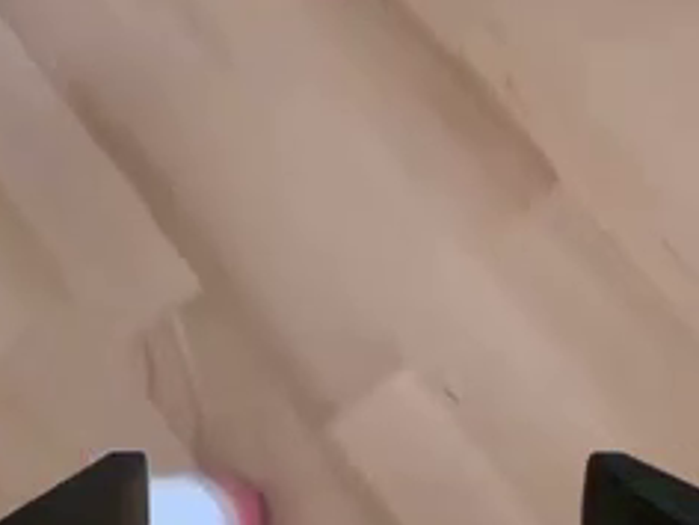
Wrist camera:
Which is nearer to the camera, would you say: the point at (39,48) or the point at (534,508)?
a. the point at (534,508)
b. the point at (39,48)
Answer: a
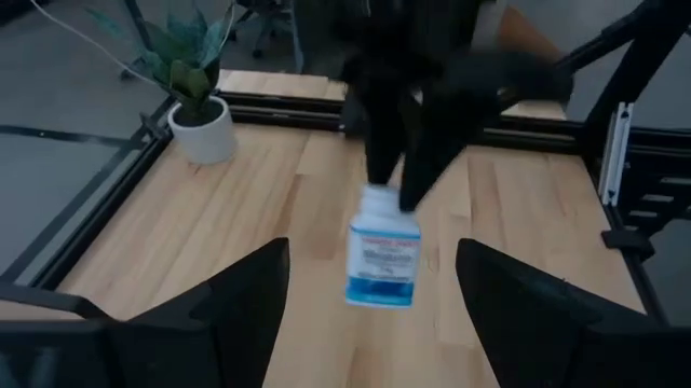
Which is nearer to the camera, would you say: the point at (553,156) or the point at (207,224)?
a. the point at (553,156)
b. the point at (207,224)
Answer: b
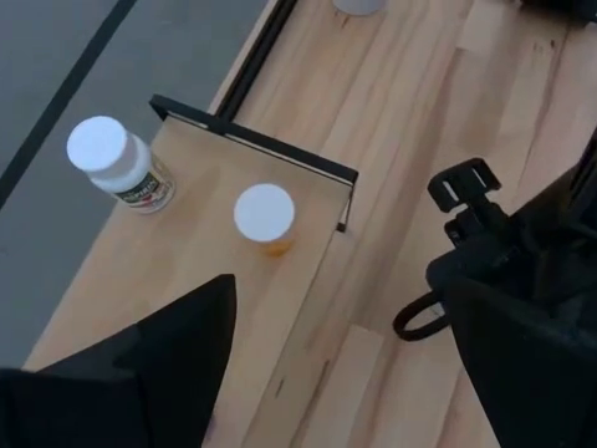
Which is nearer to the camera, would you say: the point at (465,198) or the point at (207,376)?
a. the point at (465,198)
b. the point at (207,376)
Answer: b
